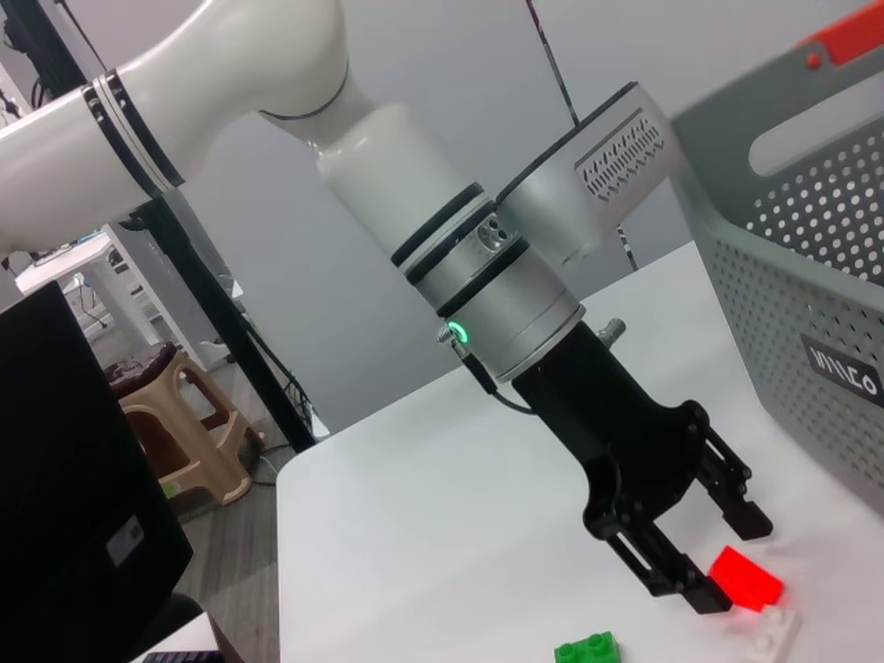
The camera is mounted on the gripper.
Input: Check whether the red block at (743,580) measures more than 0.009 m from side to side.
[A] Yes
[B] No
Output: [A] Yes
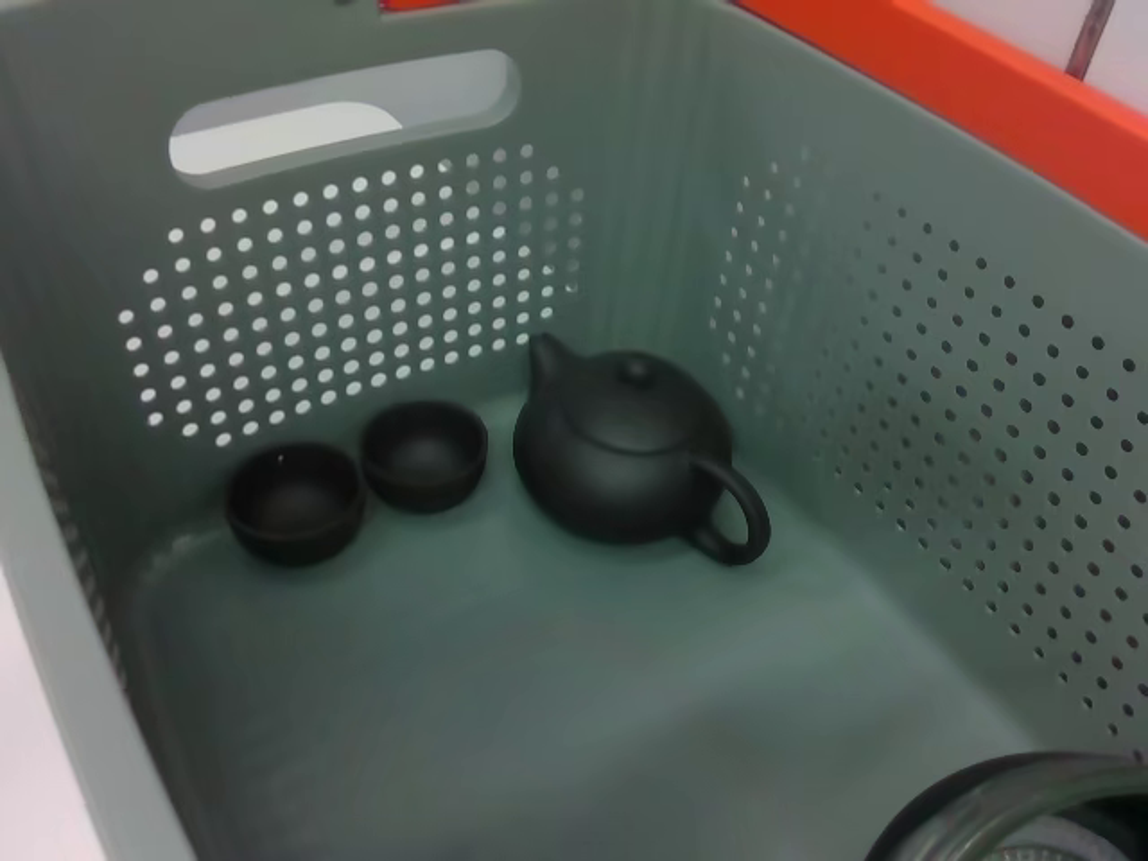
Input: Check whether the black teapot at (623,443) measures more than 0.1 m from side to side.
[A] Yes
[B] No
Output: [B] No
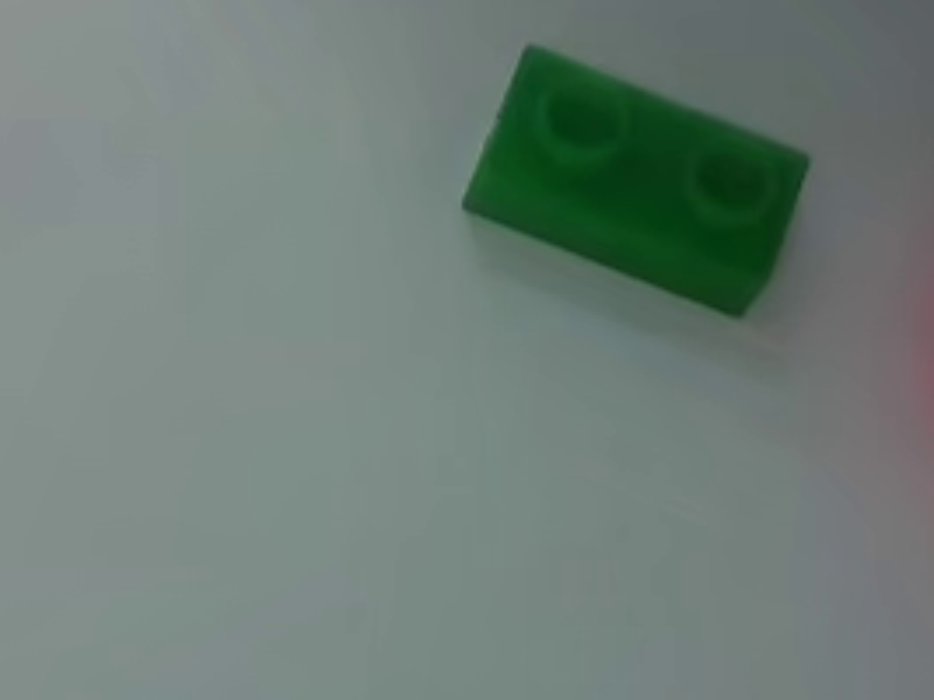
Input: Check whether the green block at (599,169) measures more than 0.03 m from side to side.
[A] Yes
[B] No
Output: [B] No
